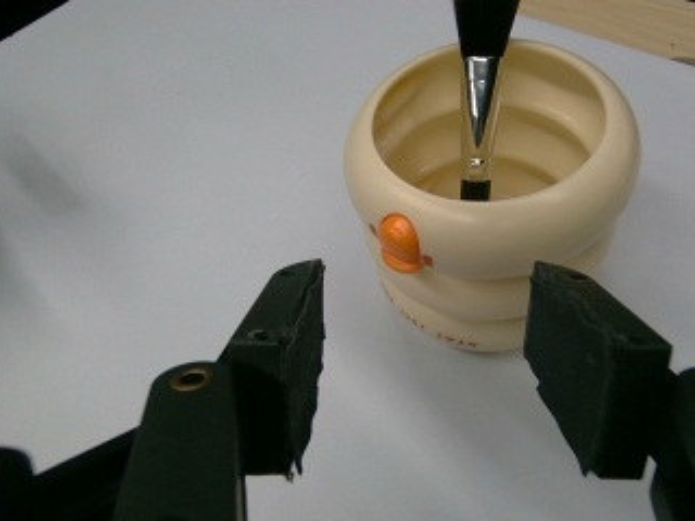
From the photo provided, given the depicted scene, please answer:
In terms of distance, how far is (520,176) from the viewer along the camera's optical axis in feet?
0.741

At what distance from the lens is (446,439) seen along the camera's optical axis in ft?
0.648

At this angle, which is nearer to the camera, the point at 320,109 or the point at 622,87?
the point at 622,87

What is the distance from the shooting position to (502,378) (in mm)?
204

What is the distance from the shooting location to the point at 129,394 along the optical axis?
250 millimetres

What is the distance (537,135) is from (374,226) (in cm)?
10.0

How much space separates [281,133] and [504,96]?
0.173 meters

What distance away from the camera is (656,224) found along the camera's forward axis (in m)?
0.224

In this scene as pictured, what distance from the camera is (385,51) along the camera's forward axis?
35.0 cm

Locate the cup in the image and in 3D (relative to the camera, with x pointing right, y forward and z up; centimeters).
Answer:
(491,205), at (4.4, 13.9, 1.7)

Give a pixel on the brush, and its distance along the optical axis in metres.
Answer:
[481, 87], 0.172 metres

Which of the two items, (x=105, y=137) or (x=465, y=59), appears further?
(x=105, y=137)

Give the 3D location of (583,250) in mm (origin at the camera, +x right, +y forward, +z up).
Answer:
(80, 155, 3)

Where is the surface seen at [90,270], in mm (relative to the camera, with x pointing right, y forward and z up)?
(-160, 304, -6)

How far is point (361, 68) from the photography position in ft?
1.132

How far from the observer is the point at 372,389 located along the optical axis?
21.7 centimetres

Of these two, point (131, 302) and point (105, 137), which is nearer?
point (131, 302)

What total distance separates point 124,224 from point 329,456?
208 mm

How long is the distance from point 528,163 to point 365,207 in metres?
0.102
